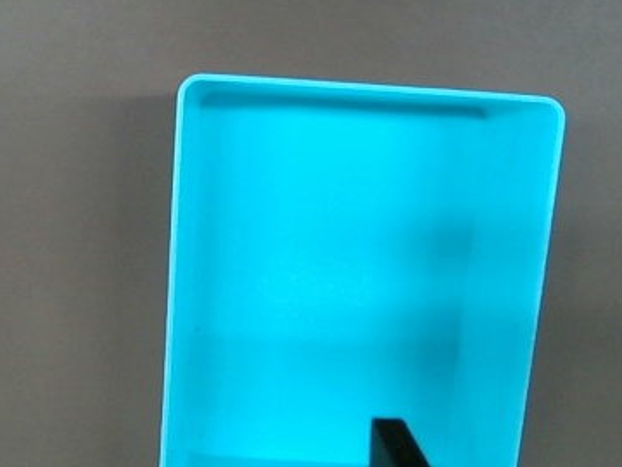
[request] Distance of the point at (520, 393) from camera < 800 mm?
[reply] yes
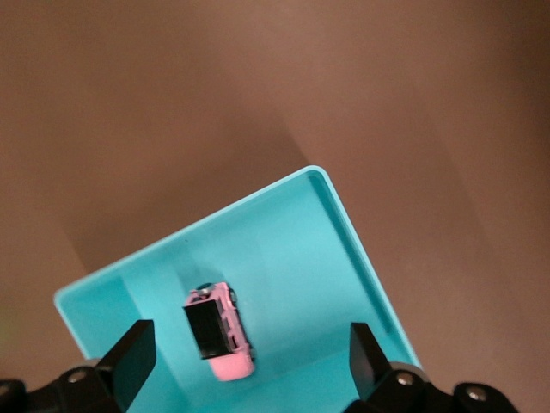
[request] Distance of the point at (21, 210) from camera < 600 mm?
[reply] yes
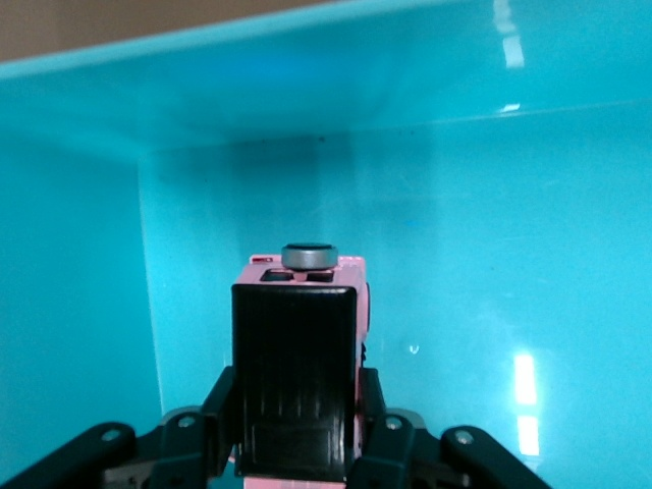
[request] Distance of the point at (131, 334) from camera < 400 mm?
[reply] yes
